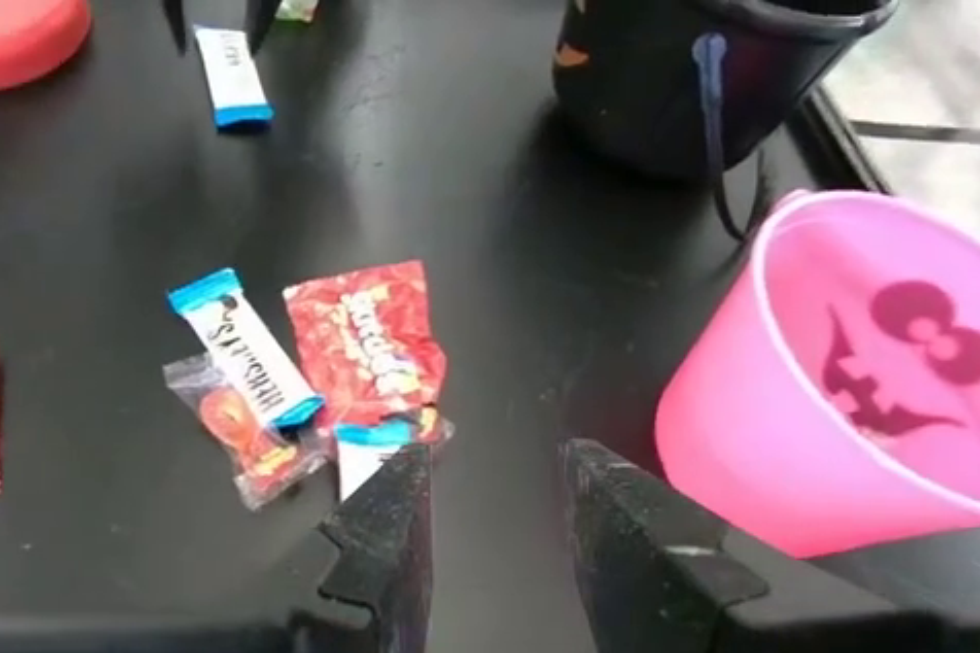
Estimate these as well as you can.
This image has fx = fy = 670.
the black bucket at <663, 60> side relative to gripper (left/right)	right
the pink bucket at <873, 413> approach-axis distance ahead of gripper	0.22 m
forward gap from fingertips along the tool axis to the black bucket at <663, 60>	0.29 m
L/R offset from the gripper to the pink bucket at <873, 413>	0.22 m right
in-hand camera vertical offset from the tool axis to the black bucket at <663, 60>	0.08 m up
